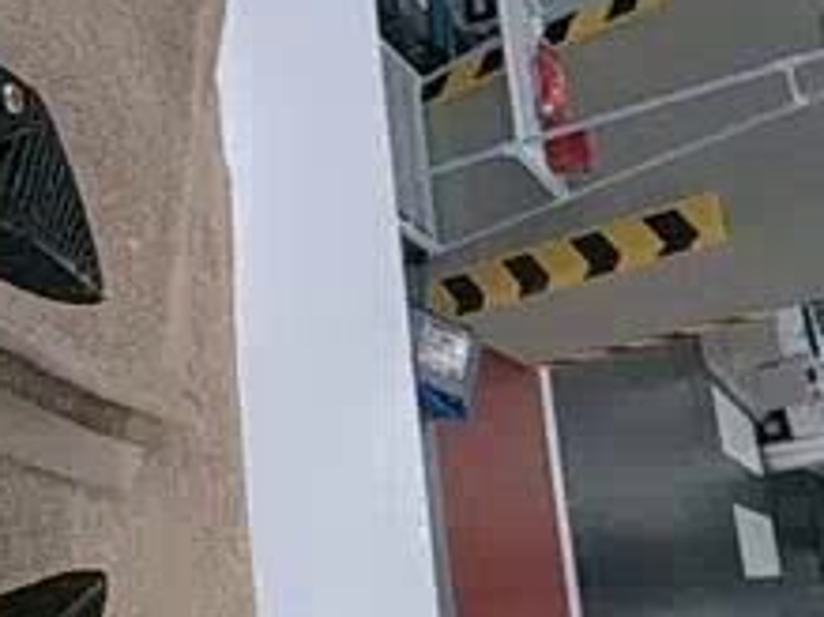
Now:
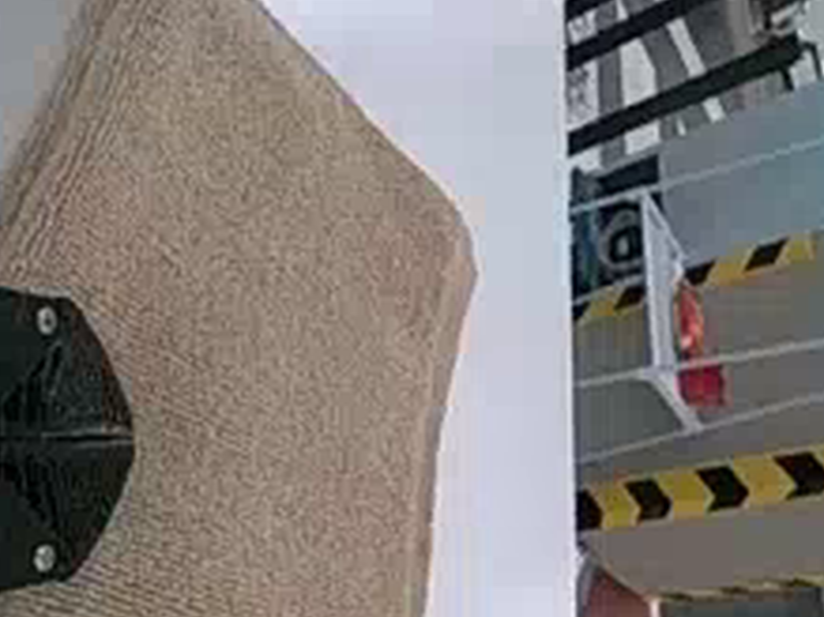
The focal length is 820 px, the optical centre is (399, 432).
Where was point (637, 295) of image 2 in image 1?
[497, 61]
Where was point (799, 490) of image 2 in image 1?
[667, 248]
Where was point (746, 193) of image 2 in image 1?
out of view
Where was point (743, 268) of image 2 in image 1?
[602, 19]
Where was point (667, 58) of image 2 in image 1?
out of view
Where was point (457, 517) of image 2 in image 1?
[280, 375]
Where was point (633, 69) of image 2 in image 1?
out of view
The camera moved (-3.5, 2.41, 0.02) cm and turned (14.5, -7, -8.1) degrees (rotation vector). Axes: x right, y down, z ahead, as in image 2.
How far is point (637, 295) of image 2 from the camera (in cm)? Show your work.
Match in image 1: (497, 61)
Lens distortion: small
With the camera's turn undone = (497, 61) rotated by (-14.5, 7, 8.1) degrees = (625, 306)
Parallax in x = 625 - 637 = -12 px
Pixels from centre = 625 - 399 = 226 px
Depth = (focal length · move right - pixels from centre · move ahead) / parallax = (820 · (-3.5) - 226 · 0.02) / (-12) = (-2870 - 4.52) / (-12) = -2874.52 / (-12) = 239.5 cm
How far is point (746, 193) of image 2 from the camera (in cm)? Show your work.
Match in image 1: out of view, so can't triangulate
Estimated depth ≈ 229.8 cm
